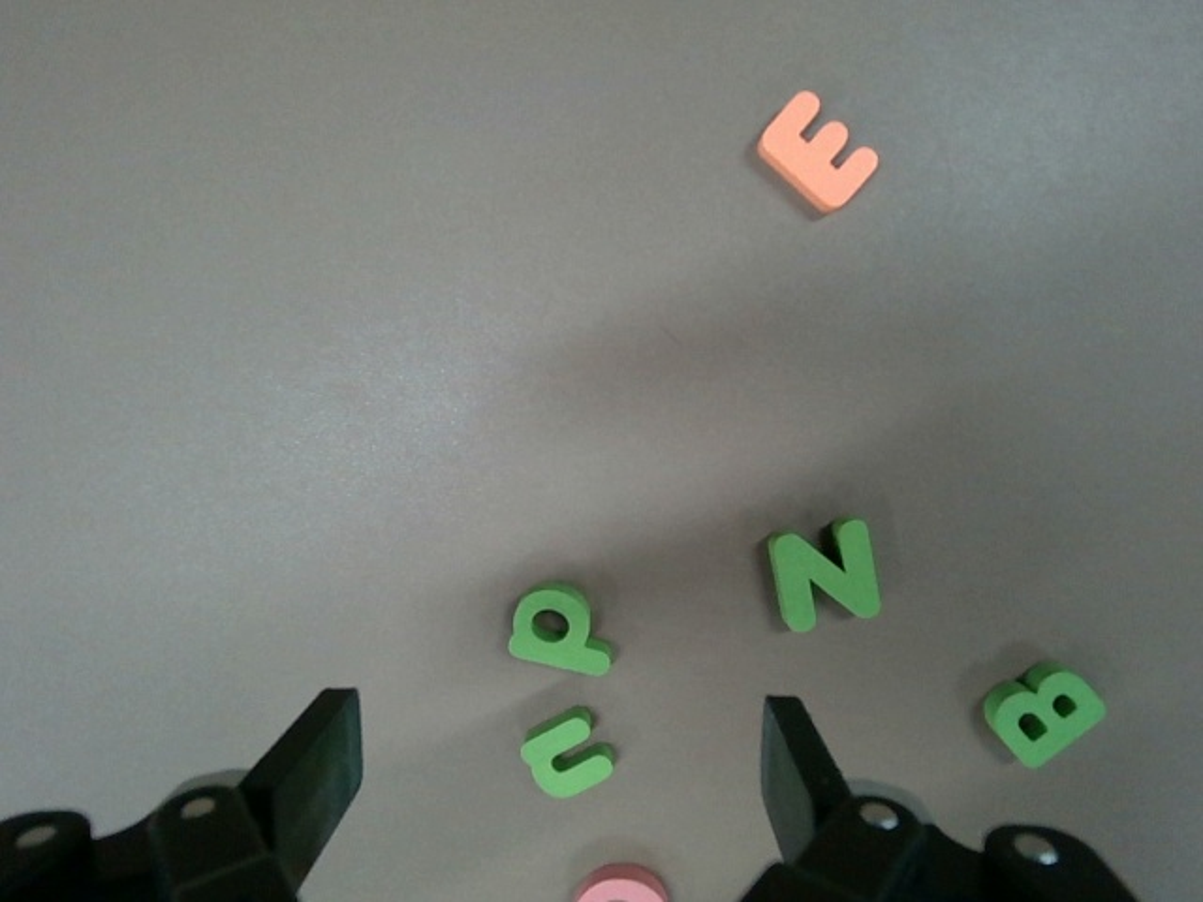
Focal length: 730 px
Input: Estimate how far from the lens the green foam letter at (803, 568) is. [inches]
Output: 8.8
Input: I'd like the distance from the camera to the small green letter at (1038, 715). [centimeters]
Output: 22.8
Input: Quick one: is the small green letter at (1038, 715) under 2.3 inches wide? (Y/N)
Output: Y
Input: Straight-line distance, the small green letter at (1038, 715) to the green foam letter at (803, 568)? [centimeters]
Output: 8.9
